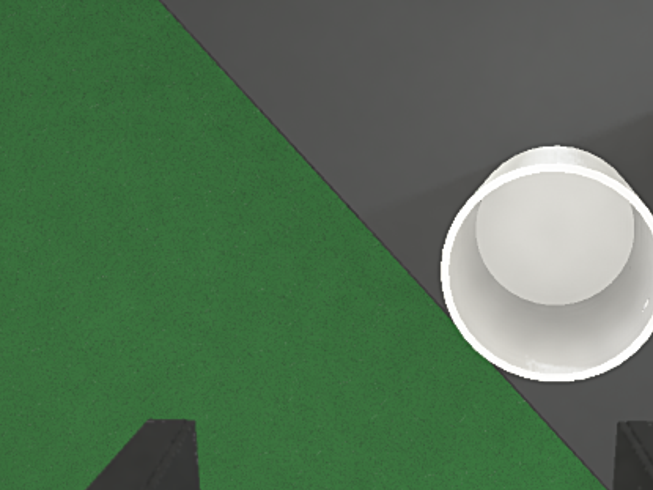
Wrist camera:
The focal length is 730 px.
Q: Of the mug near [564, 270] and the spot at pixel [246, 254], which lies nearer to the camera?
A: The mug near [564, 270]
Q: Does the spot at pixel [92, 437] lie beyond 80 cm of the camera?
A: Yes
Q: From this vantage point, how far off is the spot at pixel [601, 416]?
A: 38.8 cm
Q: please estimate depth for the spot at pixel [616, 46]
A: 35.1 cm
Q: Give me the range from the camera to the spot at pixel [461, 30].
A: 37.2 cm
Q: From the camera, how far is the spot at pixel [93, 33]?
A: 145.3 cm
